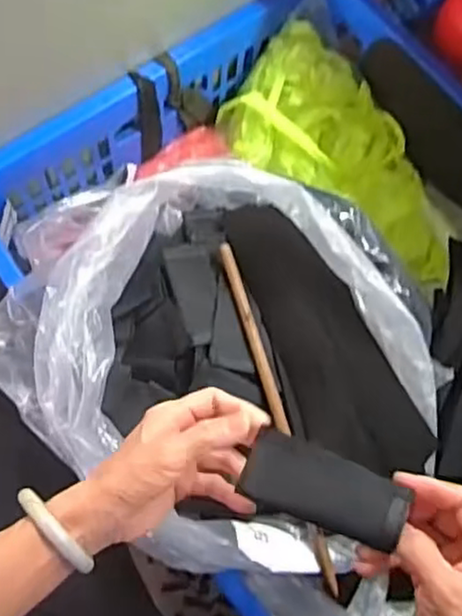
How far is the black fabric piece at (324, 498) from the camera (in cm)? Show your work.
Edges: (246, 459), (405, 523)
Real size ~ 11.1 cm
Size in pixels = sqrt((405 - 246)**2 + (523 - 459)**2) = 171 px
Focal length ~ 680 px
Distance = focal length * real size / size in pixels = 680 * 11.1 / 171 = 44.1 cm
